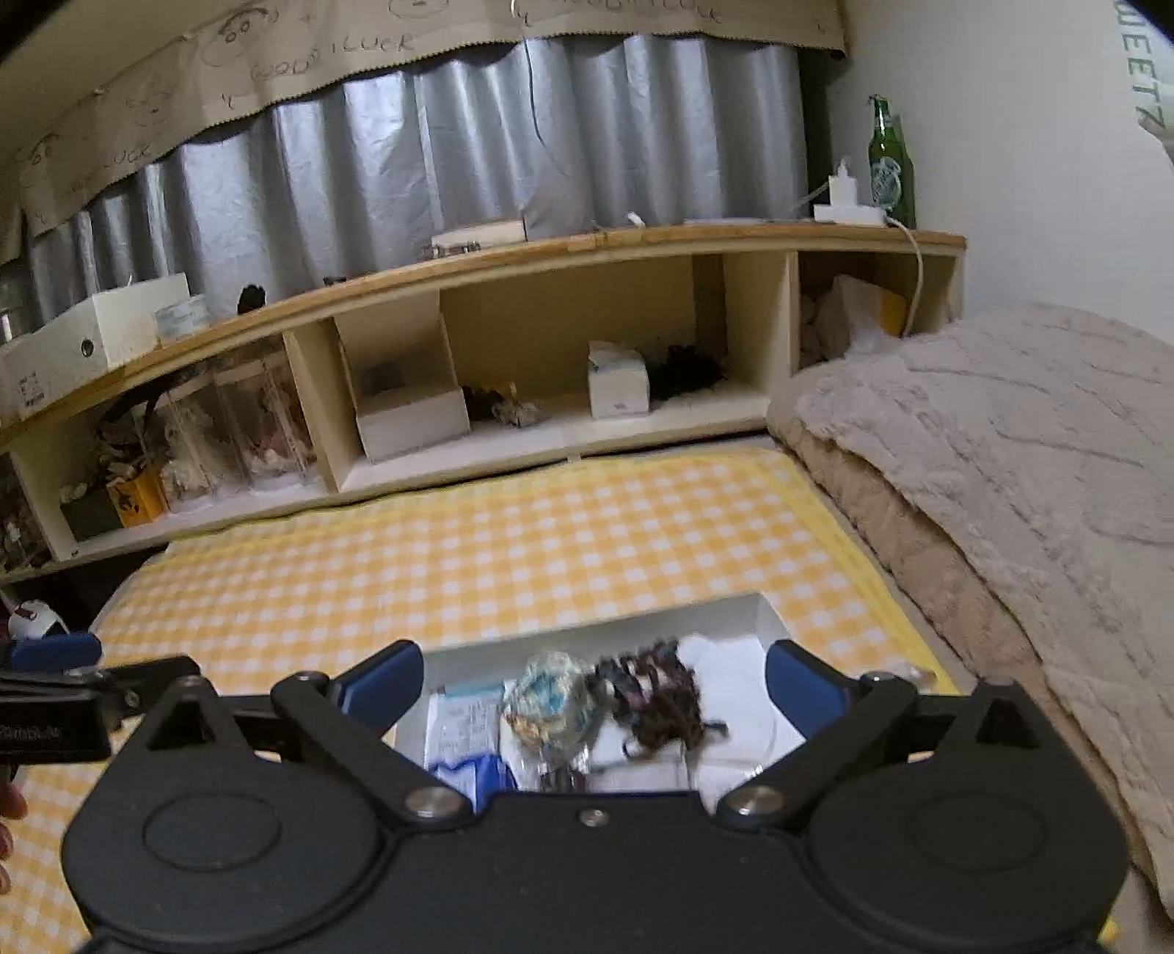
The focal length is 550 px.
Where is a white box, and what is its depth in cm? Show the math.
Position in the image: (617, 376)
Opposite edges: (587, 381), (647, 376)
Apparent span = √((647 - 587)² + (381 - 376)²) = 60 px
True span ≈ 9.0 cm
Depth = focal length · true span / apparent span = 550 · 9.0 / 60 = 82.5 cm
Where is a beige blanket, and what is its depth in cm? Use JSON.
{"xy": [1025, 428], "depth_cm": 38.0}
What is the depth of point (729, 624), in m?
0.48
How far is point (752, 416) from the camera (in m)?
0.80
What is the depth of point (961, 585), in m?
0.42
